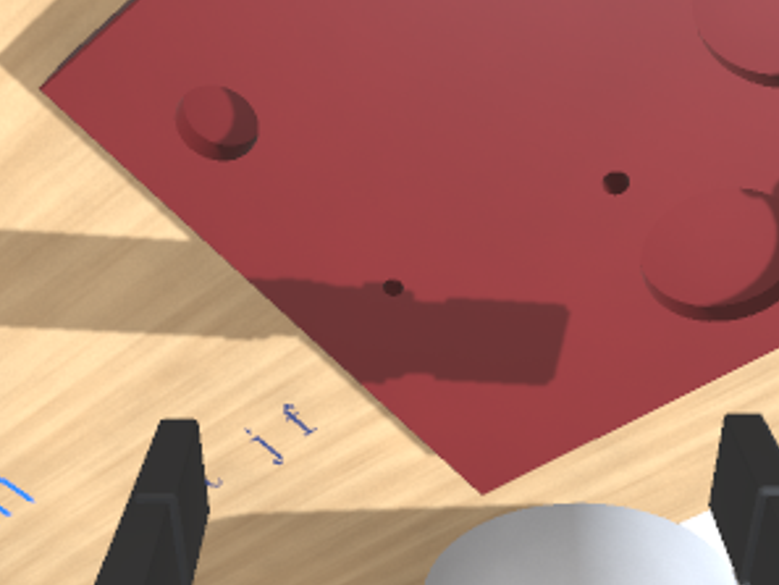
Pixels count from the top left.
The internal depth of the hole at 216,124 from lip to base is 0.6cm.
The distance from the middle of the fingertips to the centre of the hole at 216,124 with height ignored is 6.7cm.
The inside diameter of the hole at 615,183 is 0.5cm.
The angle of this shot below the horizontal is 52°.
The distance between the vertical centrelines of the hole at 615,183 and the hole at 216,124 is 7.6cm.
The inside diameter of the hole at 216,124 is 1.6cm.
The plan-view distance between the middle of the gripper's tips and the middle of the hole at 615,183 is 4.6cm.
